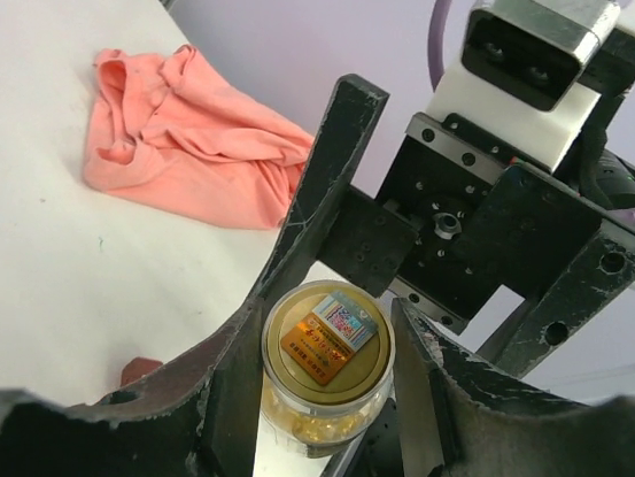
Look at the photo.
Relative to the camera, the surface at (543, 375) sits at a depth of 691 millimeters.
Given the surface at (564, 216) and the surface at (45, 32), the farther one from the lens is the surface at (45, 32).
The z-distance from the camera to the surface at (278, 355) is 109 millimeters.
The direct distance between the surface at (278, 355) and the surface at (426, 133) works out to 124 millimeters.
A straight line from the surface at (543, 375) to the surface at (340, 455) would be 397 millimeters long.
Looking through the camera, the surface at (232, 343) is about 102 millimeters away.
